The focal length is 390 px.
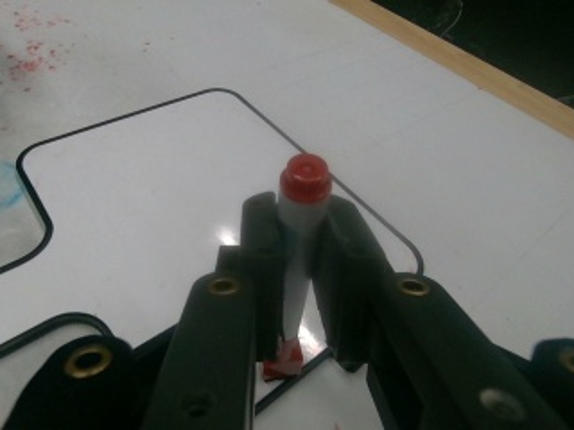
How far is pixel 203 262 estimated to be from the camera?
20.0 cm

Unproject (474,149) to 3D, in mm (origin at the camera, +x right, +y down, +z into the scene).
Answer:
(143, -50, 308)

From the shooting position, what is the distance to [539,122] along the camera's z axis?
0.349 m

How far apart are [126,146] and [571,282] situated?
283mm

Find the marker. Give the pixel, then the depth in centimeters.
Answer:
(300, 237), 9.2 centimeters

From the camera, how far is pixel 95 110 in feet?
0.874

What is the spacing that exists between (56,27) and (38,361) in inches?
11.88

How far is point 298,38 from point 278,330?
360mm

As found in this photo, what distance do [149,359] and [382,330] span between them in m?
0.040

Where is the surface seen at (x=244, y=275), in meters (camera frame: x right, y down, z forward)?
(-0.008, 0.011, 0.074)

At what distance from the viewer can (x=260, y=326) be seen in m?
0.078

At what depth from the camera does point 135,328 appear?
0.173 m

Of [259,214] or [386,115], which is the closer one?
[259,214]

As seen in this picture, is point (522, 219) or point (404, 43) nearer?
point (522, 219)

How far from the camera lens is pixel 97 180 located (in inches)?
8.81

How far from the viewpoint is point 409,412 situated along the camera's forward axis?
0.061 meters

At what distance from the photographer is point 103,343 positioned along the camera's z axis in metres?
0.058

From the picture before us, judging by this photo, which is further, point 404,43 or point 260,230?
point 404,43
